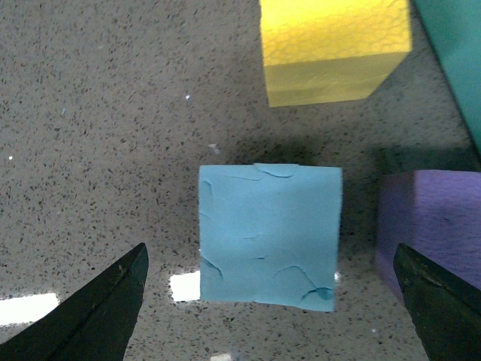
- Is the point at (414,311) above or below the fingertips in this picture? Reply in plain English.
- The point at (414,311) appears below the fingertips in the picture.
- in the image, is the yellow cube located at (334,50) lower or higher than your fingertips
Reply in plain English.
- The yellow cube located at (334,50) is higher in the image.
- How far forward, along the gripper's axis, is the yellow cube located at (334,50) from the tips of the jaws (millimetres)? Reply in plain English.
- Something like 51 millimetres.
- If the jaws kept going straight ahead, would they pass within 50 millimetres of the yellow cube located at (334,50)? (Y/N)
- N.
